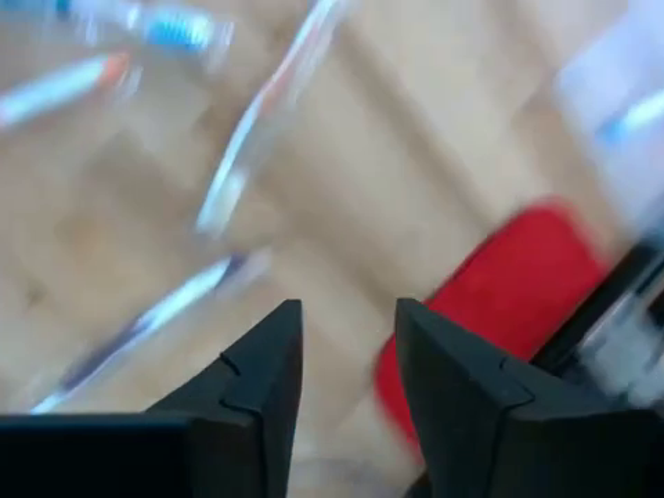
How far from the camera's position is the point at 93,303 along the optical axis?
23.2 centimetres

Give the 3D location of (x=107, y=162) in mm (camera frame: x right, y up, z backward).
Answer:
(-113, 43, -221)

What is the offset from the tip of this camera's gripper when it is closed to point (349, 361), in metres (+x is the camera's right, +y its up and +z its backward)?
(0.004, -0.054, -0.177)

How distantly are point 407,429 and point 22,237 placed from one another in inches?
10.23

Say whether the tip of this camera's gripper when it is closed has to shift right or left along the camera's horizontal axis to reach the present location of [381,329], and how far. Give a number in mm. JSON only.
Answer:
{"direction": "right", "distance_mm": 24}

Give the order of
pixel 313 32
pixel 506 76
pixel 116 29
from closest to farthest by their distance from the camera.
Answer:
pixel 116 29
pixel 313 32
pixel 506 76

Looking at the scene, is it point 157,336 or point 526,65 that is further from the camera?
point 526,65

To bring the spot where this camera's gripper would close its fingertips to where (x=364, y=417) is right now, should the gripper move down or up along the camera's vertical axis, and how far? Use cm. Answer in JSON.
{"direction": "down", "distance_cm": 9.3}

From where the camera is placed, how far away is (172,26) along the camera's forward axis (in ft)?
0.686

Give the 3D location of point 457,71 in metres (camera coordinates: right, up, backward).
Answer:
(0.075, 0.107, -0.272)

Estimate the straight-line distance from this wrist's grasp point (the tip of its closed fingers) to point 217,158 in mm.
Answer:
159

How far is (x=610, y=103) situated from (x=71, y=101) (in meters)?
0.335

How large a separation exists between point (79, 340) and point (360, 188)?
0.578ft

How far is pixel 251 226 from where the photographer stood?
251 mm

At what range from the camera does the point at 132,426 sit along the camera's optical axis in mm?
34

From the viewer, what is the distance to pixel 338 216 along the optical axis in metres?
0.266

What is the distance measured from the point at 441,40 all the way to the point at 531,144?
0.302 feet

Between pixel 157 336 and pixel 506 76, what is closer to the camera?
pixel 157 336

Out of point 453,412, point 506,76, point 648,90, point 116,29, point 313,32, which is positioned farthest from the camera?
point 648,90

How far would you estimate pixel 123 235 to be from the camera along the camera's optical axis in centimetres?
23.1

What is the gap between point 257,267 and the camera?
0.256 metres

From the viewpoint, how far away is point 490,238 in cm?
30.3

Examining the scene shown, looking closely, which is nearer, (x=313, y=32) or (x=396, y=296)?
(x=313, y=32)

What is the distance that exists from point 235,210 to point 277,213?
23 millimetres

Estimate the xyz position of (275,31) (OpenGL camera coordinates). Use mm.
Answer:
(-30, 114, -234)

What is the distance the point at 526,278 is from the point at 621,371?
106 mm

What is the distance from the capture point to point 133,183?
0.227m
